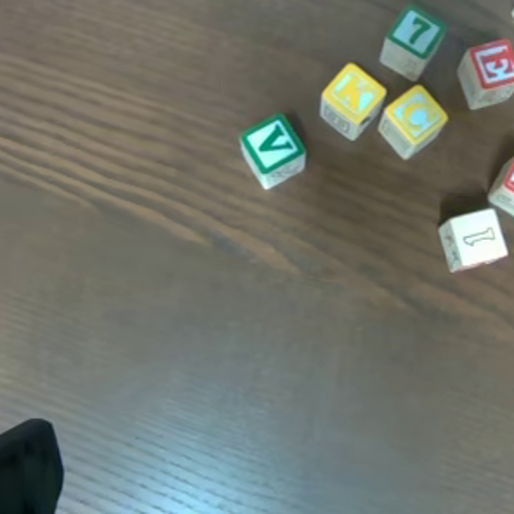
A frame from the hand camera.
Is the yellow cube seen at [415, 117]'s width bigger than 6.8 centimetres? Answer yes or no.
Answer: No
